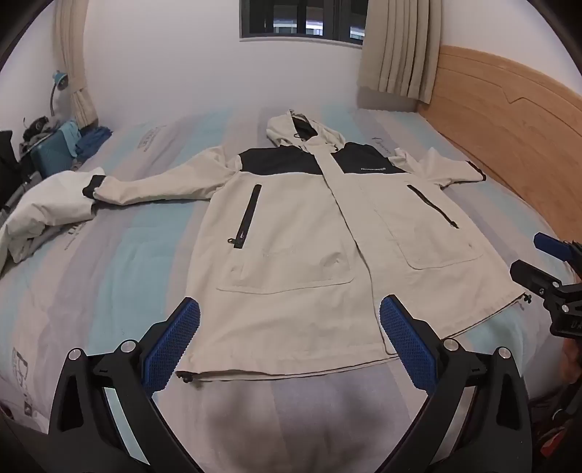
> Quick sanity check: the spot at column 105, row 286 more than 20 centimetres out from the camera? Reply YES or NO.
YES
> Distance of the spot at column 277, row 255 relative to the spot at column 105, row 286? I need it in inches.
~12.9 inches
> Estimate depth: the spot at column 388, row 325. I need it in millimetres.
~101 millimetres
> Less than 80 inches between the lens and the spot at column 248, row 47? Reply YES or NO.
YES
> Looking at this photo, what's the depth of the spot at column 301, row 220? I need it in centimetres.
~41.4 centimetres
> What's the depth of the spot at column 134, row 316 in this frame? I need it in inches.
~10.8 inches
